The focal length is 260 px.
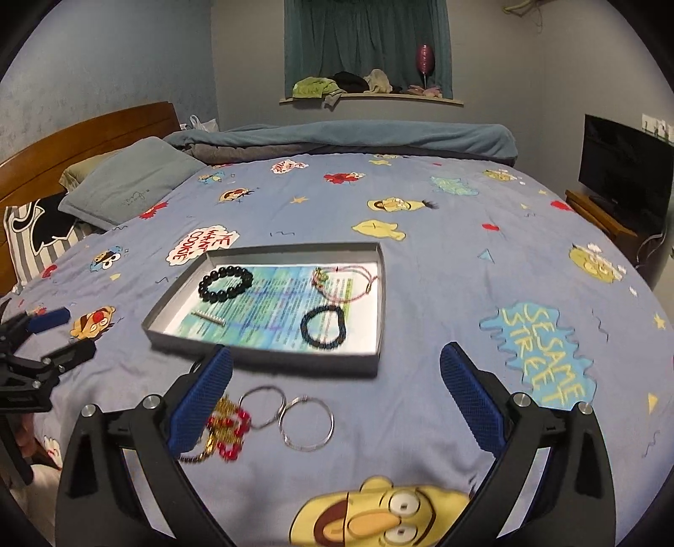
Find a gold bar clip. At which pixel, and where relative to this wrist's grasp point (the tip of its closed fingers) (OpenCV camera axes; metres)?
(209,318), offset (-0.165, 0.020, 0.182)

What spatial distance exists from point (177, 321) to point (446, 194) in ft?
2.140

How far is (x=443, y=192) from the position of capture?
614 mm

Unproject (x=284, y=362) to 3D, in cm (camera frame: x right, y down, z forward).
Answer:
(-4.6, 8.1, 22.9)

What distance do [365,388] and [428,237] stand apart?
1.001 feet

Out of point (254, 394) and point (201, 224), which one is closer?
point (254, 394)

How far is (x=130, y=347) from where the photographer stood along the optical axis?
0.269 meters

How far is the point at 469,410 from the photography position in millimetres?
77

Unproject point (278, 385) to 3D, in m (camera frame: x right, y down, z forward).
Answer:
(-0.052, 0.104, 0.226)

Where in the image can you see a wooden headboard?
[84,134]

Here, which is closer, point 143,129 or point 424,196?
point 424,196

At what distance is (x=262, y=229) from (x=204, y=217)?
225 millimetres

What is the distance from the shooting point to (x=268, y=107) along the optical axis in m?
1.946

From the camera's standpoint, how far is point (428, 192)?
622 mm

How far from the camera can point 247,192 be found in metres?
0.729

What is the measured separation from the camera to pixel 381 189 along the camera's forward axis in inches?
25.71

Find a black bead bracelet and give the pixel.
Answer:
(225, 283)

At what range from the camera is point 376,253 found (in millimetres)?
362

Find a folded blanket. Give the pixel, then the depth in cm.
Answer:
(358, 134), 105.3 cm

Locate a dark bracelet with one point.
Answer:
[324, 327]

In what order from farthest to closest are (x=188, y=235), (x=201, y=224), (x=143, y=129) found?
(x=143, y=129) → (x=201, y=224) → (x=188, y=235)

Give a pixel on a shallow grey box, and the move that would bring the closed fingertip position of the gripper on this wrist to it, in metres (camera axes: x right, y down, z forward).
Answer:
[269,356], offset (-0.060, 0.038, 0.098)
